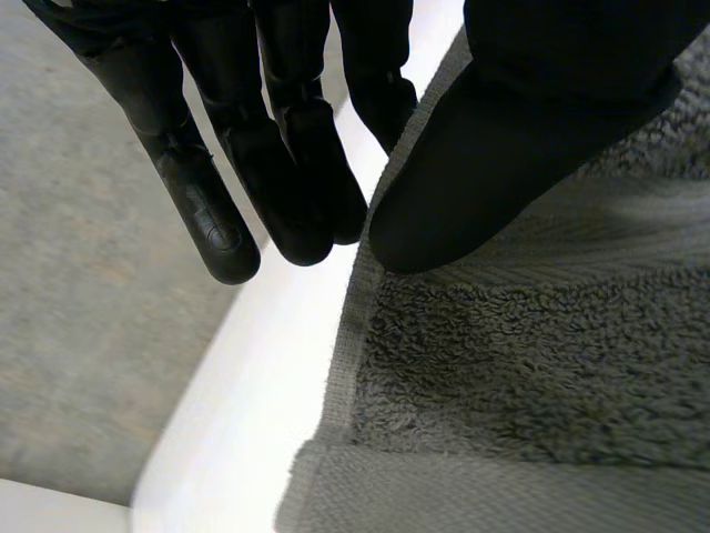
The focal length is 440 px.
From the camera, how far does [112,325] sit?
540 millimetres

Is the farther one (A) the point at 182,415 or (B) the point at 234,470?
(A) the point at 182,415

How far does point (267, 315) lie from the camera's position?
18.41 inches

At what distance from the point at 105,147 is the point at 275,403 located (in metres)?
0.392

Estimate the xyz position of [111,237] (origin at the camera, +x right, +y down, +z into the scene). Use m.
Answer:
(-0.301, -0.041, 0.533)

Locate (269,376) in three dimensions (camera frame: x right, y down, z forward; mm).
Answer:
(-77, 94, 385)

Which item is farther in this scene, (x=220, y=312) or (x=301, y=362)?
(x=220, y=312)

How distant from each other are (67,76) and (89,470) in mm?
476

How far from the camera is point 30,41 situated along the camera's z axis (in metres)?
0.484

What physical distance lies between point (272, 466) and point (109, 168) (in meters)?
0.421

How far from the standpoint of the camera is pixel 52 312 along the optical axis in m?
0.509

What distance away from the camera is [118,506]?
1.747 ft

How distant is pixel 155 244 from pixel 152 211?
4.3 cm

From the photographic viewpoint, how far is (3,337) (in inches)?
19.23

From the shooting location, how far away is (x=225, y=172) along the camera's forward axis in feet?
1.943

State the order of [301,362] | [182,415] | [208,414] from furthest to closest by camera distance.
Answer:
[182,415] → [208,414] → [301,362]

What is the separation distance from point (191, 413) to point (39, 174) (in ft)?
1.072

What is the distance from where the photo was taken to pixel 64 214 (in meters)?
0.508

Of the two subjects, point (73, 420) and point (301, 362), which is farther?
point (73, 420)

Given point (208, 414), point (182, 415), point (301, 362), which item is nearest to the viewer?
point (301, 362)

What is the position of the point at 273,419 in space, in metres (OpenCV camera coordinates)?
(-0.064, 0.116, 0.339)

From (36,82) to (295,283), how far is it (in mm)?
377

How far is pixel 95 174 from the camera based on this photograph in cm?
52.1
